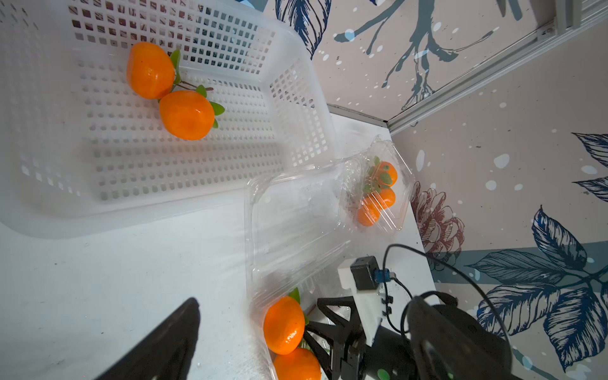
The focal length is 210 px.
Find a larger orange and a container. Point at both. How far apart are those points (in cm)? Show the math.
Larger orange: at (283, 321), depth ≈ 27.1 cm
Container: at (96, 170), depth ≈ 24.1 cm
Difference in the image plane ≈ 27.4 cm
Depth difference = 27.1 - 24.1 = 3.0 cm
Straight-line distance = √(difference in the image plane² + depth difference²) = √(27.4² + 3.0²) = 27.6 cm
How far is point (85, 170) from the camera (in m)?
0.237
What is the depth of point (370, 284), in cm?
26.6
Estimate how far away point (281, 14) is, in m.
0.350
